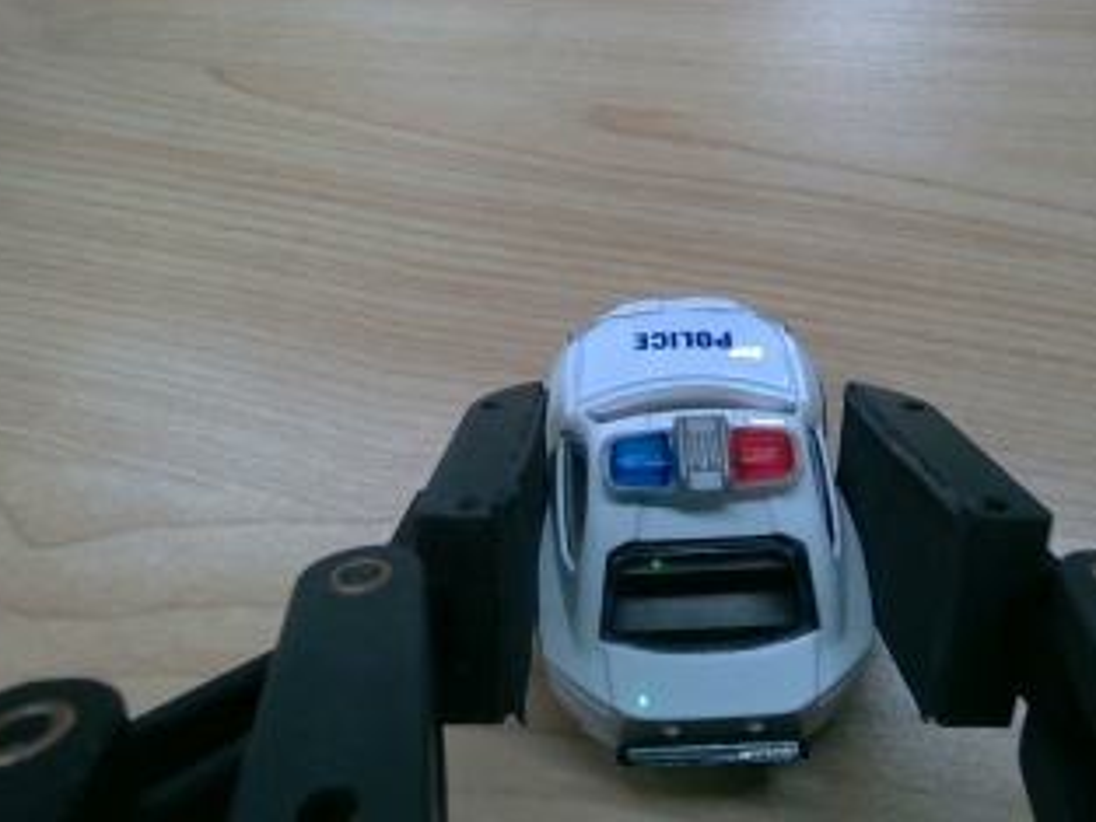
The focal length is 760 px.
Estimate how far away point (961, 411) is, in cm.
12.6
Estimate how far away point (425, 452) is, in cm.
12.8
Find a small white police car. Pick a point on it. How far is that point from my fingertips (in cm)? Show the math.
Where the fingertips would meet: pixel (688, 460), depth ≈ 11.2 cm
Small white police car: pixel (705, 606), depth ≈ 7.8 cm
Forward = object depth - fingertip depth = 7.8 - 11.2 = -3.4 cm
Right of the fingertips ≈ -0.1 cm
Down from the fingertips ≈ 1.3 cm
Straight-line distance = √(forward² + right² + down²) = √((-3.4)² + (-0.1)² + 1.3²) = 3.6 cm
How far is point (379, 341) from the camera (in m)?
0.138
